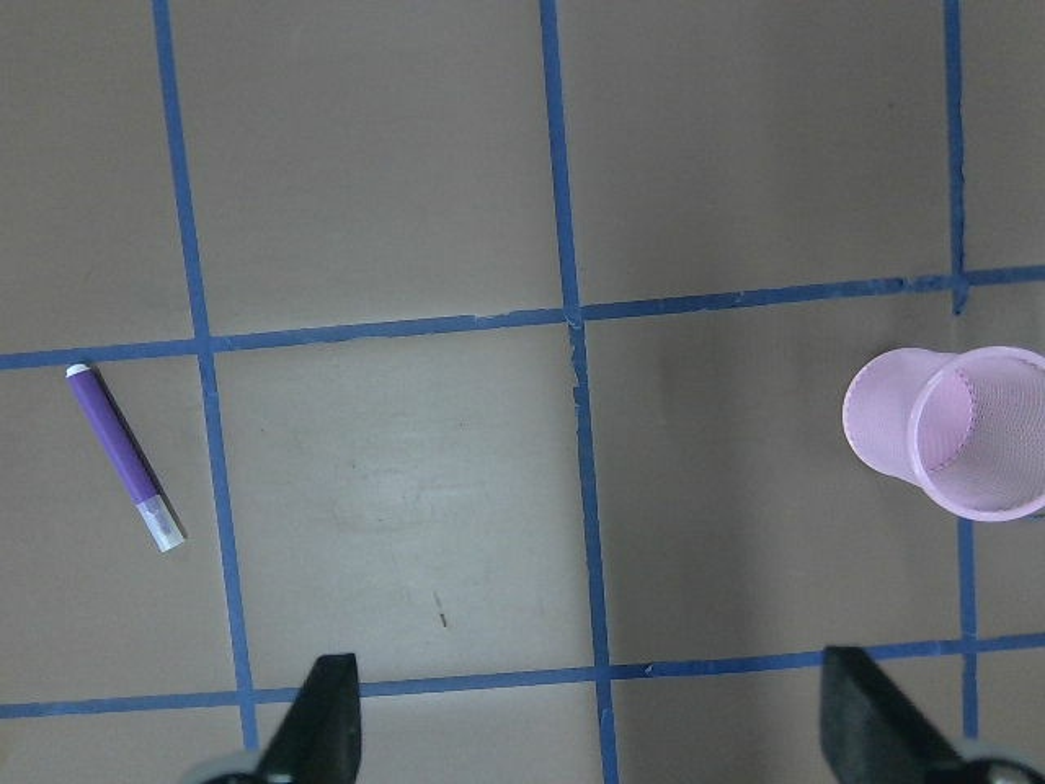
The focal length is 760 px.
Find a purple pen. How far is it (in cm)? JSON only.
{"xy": [124, 456], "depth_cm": 49.6}
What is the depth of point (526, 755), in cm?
51.3
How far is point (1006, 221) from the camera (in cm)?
47.1
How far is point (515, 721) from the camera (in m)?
0.511
